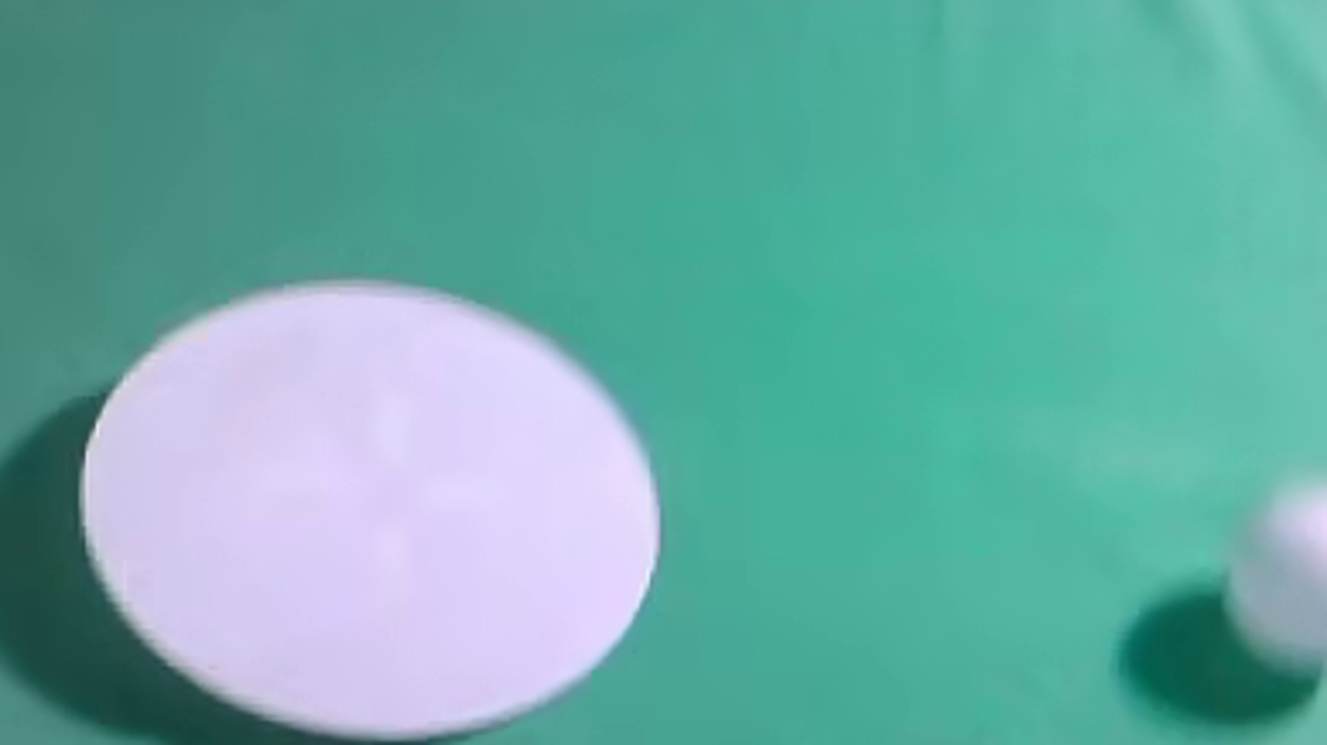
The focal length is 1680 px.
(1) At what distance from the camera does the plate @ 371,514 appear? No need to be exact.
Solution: 36cm.
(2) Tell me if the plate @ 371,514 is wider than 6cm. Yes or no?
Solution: Yes.
